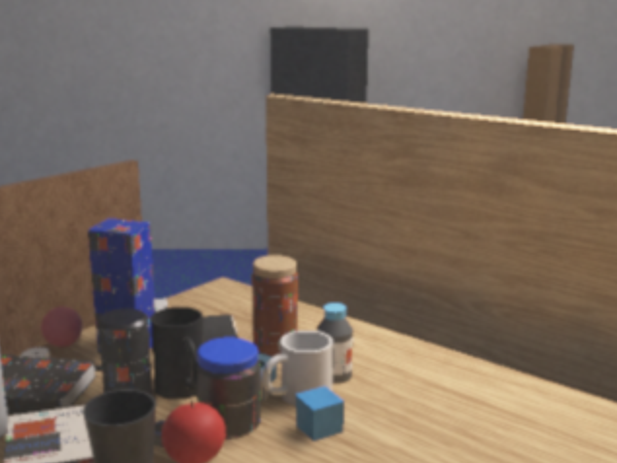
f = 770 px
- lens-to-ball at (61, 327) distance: 1169 millimetres
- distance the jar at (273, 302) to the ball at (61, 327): 329 millimetres
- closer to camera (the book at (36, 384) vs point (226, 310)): the book at (36, 384)
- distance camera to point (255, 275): 1155 millimetres
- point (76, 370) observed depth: 1075 millimetres
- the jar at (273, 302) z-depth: 1145 millimetres
